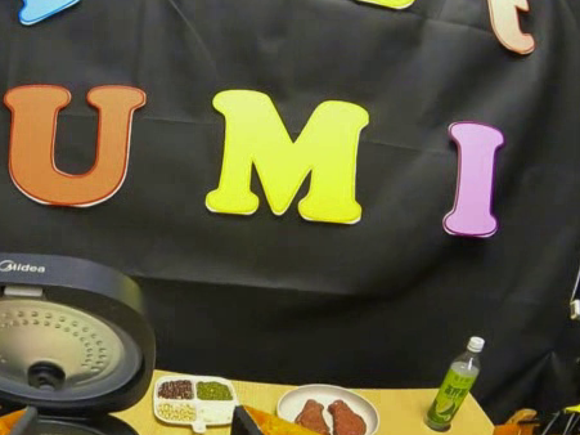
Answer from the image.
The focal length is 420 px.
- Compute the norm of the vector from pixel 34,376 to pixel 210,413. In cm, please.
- About 34.4 centimeters, straight-line.
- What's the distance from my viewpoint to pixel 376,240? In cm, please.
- Pixel 376,240 sits about 90.1 centimeters away.
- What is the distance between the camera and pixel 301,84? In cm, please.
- Depth: 83.2 centimeters.
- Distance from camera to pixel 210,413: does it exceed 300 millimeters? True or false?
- True
